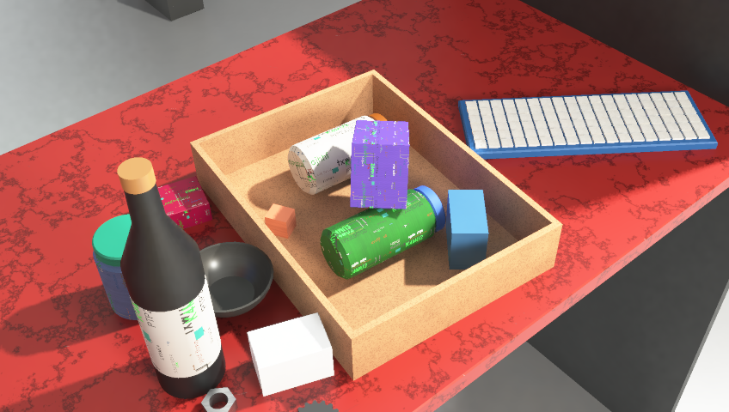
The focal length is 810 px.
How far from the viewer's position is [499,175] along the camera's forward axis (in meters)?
1.033

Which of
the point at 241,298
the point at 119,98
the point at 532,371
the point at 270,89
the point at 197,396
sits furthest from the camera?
the point at 119,98

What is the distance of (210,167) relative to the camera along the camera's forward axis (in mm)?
1057

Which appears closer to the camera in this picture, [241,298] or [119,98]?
[241,298]

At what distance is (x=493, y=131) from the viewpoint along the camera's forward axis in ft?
3.907

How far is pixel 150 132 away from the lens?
48.57 inches

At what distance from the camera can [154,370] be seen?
91.7cm

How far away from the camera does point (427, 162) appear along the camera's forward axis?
1165mm

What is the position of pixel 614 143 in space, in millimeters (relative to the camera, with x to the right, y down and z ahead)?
(360, -90, 1170)

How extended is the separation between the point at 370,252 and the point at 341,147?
181 millimetres

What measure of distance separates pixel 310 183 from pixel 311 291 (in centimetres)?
22.0

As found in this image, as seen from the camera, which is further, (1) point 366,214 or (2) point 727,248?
(2) point 727,248

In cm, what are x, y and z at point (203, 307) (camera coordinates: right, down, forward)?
(-16.2, 10.2, 81.7)

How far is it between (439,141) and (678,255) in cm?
61.5

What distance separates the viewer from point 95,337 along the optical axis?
953 mm

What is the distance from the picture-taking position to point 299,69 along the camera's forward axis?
1.348m

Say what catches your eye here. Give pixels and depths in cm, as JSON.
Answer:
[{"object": "box", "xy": [380, 165], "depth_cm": 96.9}, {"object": "block", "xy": [466, 228], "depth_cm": 97.6}, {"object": "bowl", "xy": [235, 276], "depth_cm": 101.2}]

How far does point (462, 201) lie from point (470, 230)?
5.2 cm
